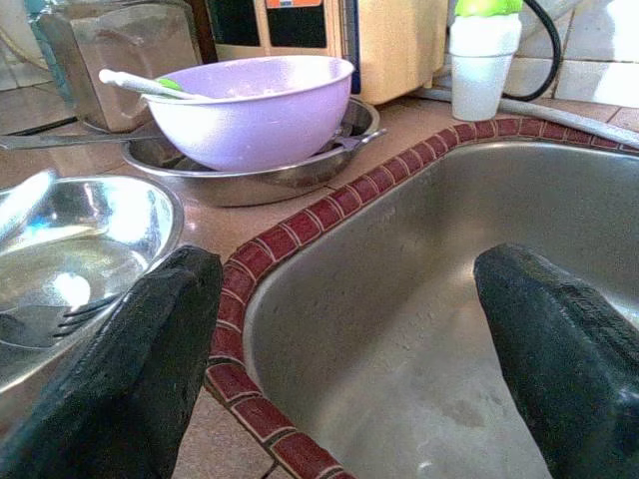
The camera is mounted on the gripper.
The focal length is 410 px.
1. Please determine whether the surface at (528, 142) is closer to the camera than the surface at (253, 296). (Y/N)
N
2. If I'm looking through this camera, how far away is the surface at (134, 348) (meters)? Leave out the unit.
0.061
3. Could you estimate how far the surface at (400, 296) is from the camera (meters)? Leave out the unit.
0.309
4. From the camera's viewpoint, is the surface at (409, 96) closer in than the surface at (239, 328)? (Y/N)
N
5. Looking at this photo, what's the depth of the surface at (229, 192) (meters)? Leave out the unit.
0.225
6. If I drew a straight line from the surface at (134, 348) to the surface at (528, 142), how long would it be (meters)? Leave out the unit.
0.321
